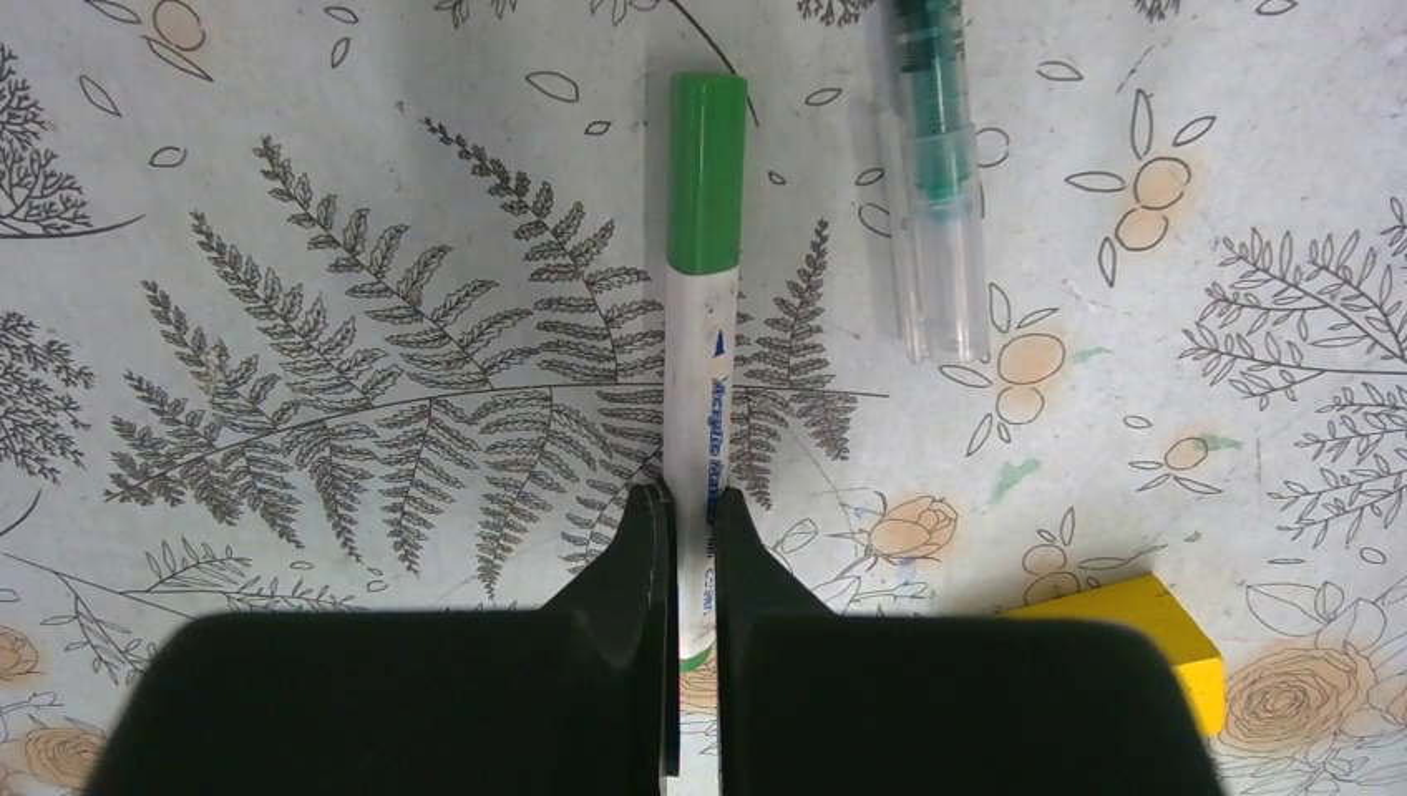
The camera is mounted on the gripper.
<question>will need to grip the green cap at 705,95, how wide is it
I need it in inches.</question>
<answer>0.5 inches</answer>
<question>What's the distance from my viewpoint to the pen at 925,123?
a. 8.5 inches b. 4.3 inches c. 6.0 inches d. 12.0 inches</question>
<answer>b</answer>
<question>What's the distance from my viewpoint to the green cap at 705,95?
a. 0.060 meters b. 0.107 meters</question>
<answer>b</answer>
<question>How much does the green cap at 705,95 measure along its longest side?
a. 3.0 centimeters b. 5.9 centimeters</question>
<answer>a</answer>
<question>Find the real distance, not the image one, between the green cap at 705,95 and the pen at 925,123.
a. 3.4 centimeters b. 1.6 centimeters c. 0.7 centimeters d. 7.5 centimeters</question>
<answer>a</answer>
